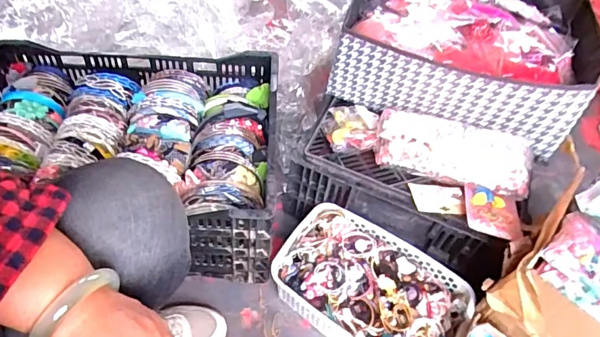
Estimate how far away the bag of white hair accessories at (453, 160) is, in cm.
72.3
